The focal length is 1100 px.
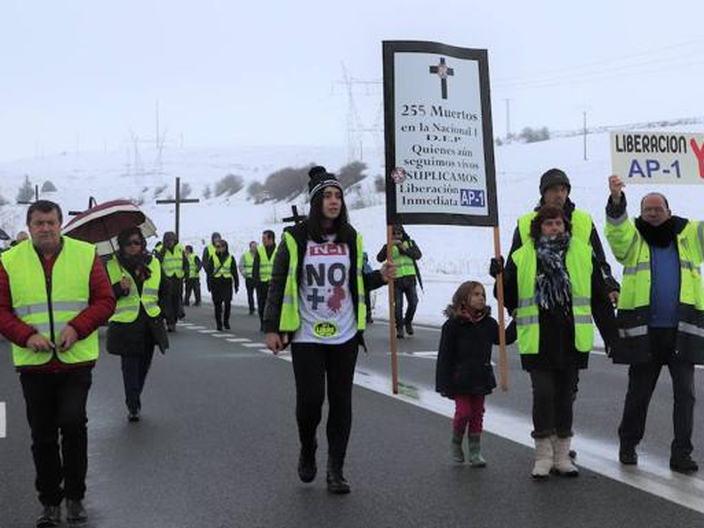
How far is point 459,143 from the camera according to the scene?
1031 cm

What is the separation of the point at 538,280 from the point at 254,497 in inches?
82.9

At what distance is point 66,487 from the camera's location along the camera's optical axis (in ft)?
19.1

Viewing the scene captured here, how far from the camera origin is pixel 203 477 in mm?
6839

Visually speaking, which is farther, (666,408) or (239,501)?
(666,408)

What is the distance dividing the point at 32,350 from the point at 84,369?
12.3 inches

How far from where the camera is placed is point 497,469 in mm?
6872

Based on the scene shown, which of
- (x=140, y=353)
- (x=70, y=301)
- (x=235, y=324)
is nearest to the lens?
(x=70, y=301)

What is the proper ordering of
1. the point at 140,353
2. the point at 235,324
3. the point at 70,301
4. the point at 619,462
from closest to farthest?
the point at 70,301, the point at 619,462, the point at 140,353, the point at 235,324

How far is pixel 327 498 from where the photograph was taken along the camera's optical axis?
620cm

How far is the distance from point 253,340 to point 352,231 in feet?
37.8

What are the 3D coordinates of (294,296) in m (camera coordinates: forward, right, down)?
(6.28, -0.33, 0.19)

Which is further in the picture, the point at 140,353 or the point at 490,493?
the point at 140,353

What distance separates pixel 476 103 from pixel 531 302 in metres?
4.15

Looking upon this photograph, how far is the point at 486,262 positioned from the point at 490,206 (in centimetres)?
4502

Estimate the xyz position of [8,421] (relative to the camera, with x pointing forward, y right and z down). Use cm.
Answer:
(945, -295, 136)

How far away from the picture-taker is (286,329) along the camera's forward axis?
6254 mm

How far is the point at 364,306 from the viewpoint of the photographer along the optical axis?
6391mm

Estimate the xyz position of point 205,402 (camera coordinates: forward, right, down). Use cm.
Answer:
(1032, -138, 130)

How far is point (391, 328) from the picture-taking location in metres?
9.24

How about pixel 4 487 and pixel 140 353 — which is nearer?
pixel 4 487

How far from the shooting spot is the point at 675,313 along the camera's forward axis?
6802 mm

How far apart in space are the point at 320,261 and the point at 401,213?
381cm
